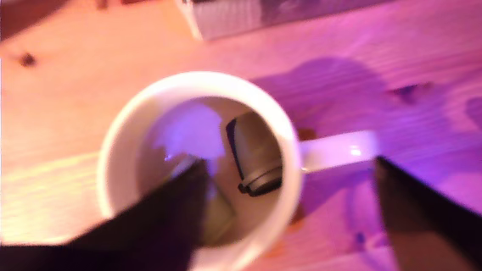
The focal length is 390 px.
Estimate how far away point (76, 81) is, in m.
0.252
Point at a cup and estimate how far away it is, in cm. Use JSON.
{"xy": [176, 118], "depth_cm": 20.2}
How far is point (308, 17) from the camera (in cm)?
25.3
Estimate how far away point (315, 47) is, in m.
0.256
